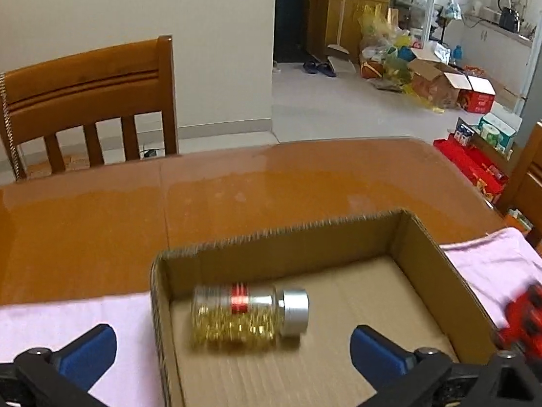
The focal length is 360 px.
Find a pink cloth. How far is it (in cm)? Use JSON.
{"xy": [499, 264], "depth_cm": 36.9}
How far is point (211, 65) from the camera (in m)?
1.822
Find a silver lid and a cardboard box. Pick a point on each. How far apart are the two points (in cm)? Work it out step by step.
Silver lid: at (295, 300), depth ≈ 28.1 cm
Cardboard box: at (439, 83), depth ≈ 247.3 cm
Gap across the image ≈ 215.7 cm
Depth gap = 247.3 - 28.1 = 219.2 cm
Straight-line distance = √(gap across the image² + depth gap²) = √(215.7² + 219.2²) = 307.5 cm
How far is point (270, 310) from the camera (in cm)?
27.7
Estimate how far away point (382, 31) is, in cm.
295.3
